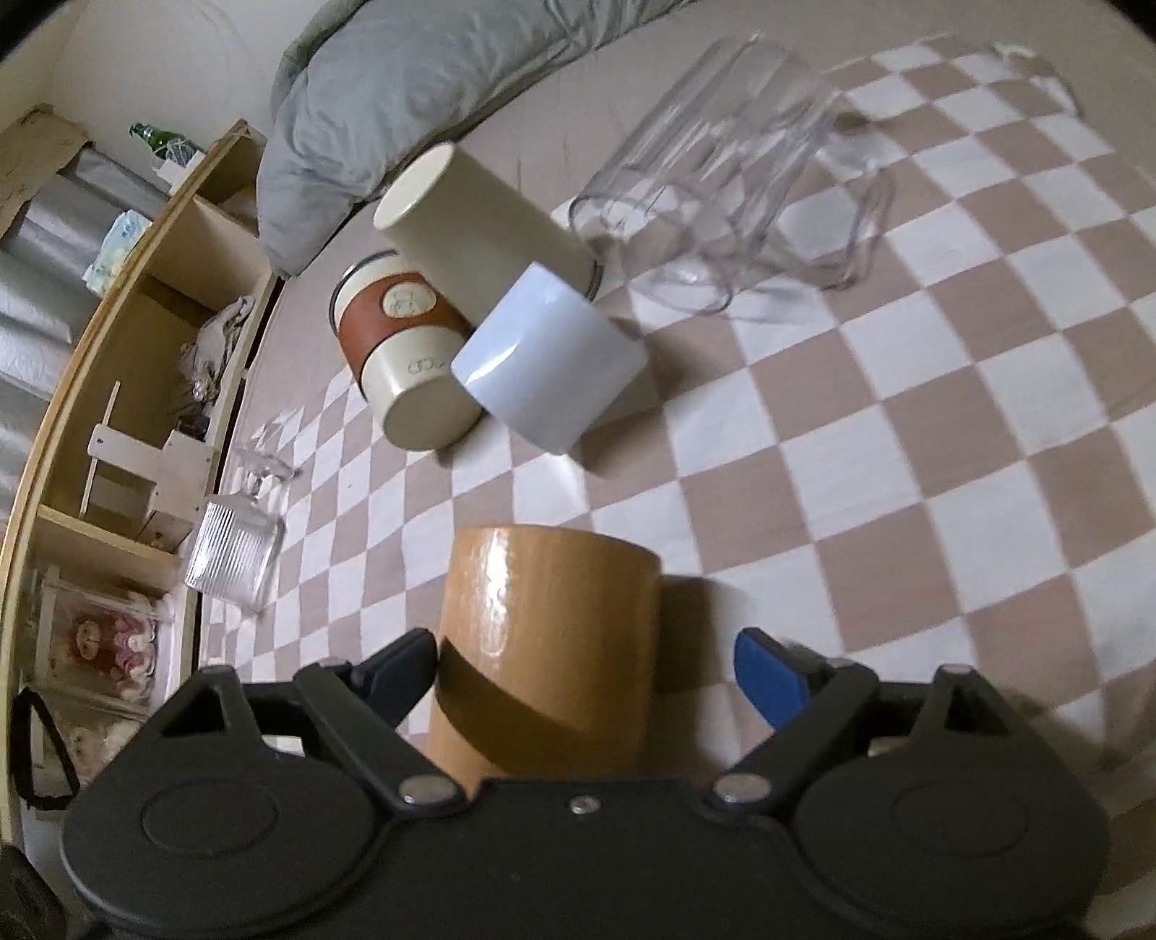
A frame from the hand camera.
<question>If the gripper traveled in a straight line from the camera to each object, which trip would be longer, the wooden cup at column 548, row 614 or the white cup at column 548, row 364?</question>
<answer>the white cup</answer>
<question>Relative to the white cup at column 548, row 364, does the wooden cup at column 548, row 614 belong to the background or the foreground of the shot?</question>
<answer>the foreground</answer>
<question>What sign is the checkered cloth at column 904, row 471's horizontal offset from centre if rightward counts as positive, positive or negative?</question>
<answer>positive</answer>
